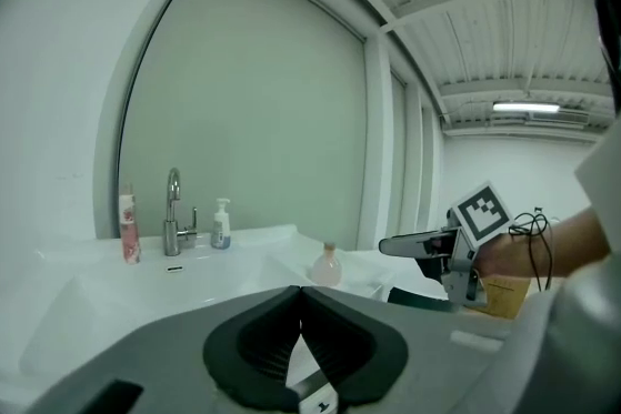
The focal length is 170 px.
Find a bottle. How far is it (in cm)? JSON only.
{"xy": [327, 266], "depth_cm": 40.2}
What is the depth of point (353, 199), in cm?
129.7
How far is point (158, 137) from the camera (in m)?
0.510
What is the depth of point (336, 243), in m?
1.224
